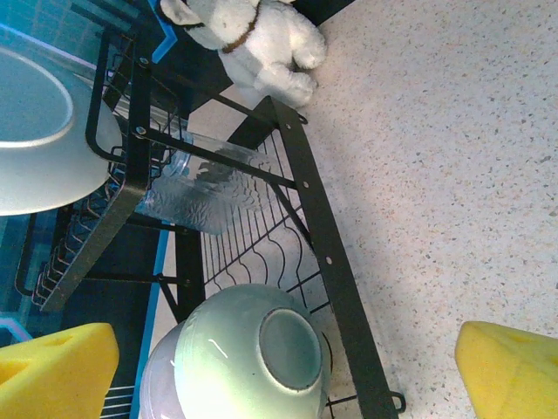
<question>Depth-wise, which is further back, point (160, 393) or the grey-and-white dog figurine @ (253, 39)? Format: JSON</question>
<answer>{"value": "grey-and-white dog figurine @ (253, 39)"}</answer>
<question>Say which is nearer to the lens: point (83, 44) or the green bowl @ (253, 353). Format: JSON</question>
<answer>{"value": "green bowl @ (253, 353)"}</answer>
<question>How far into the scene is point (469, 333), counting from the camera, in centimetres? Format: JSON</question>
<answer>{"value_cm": 8.7}</answer>
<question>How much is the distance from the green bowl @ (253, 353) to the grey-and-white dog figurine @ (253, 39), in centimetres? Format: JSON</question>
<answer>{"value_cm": 37.7}</answer>
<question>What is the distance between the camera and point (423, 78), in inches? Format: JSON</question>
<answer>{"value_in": 14.3}</answer>
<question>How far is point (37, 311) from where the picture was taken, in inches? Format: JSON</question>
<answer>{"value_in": 26.4}</answer>
